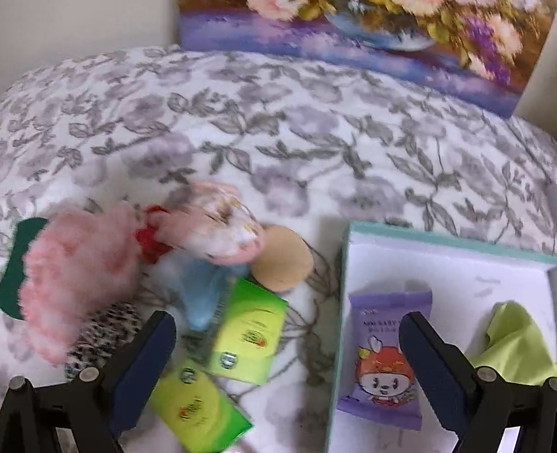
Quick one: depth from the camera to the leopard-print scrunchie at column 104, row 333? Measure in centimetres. Somewhere near 15.9cm.
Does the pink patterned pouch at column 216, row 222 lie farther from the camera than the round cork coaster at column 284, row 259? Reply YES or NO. NO
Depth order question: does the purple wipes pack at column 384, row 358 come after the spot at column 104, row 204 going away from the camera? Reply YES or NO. NO
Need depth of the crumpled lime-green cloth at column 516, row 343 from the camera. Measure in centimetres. Roughly 16.6cm.
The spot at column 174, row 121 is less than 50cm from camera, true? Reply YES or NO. YES
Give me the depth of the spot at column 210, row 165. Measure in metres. Approximately 0.276m.
